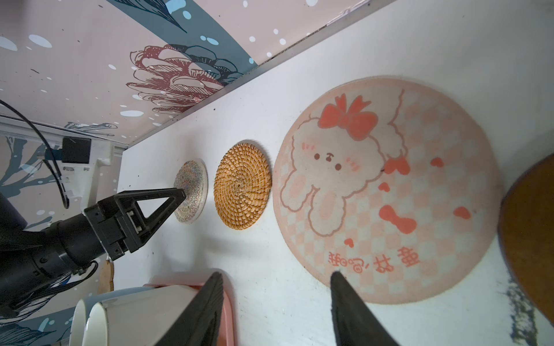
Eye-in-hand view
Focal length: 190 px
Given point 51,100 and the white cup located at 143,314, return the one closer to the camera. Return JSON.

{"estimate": "white cup located at 143,314"}

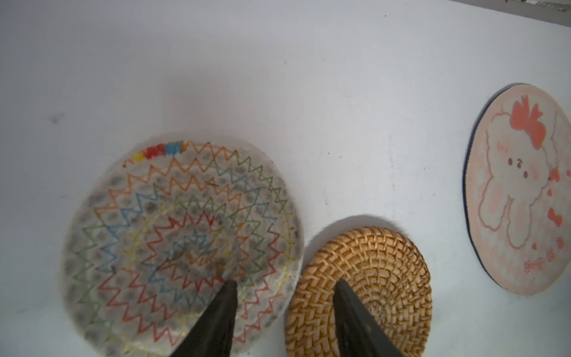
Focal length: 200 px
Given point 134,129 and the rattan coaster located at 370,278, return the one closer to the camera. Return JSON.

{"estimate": "point 134,129"}

